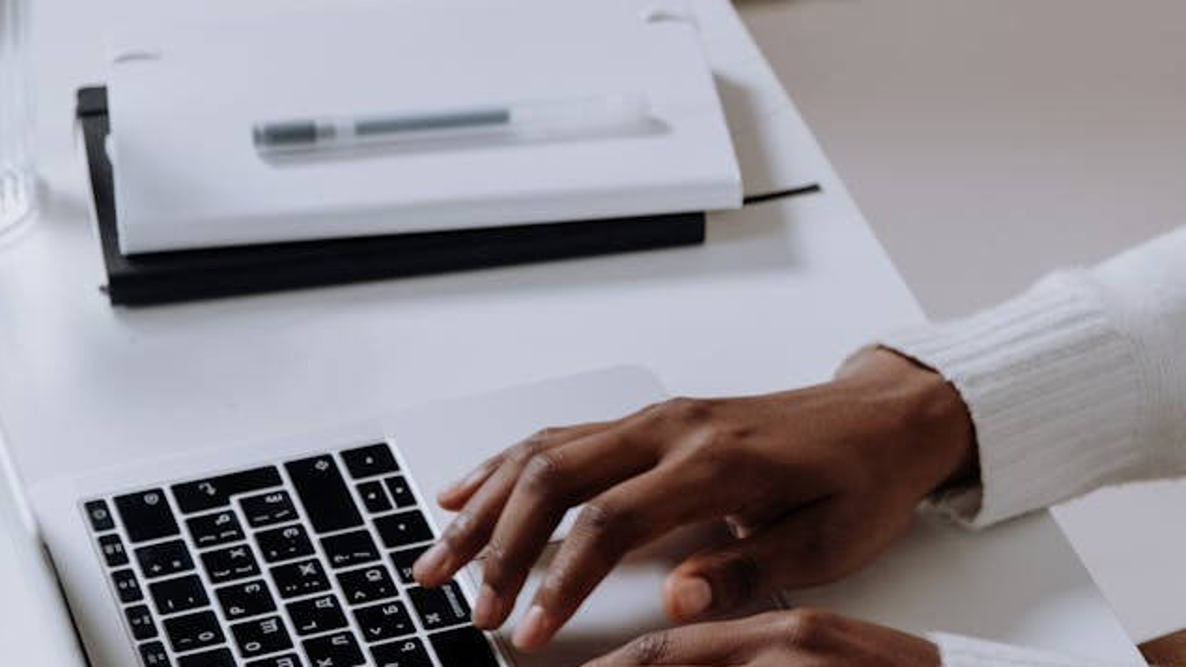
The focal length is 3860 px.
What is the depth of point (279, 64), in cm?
150.0
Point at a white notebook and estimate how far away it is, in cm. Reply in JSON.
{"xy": [454, 109], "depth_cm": 147.1}
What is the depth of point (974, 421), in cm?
135.1
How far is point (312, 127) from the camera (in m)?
1.46
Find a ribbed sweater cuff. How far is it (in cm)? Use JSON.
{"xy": [1039, 395], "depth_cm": 137.1}
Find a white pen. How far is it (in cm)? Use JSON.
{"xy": [462, 127], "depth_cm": 146.9}
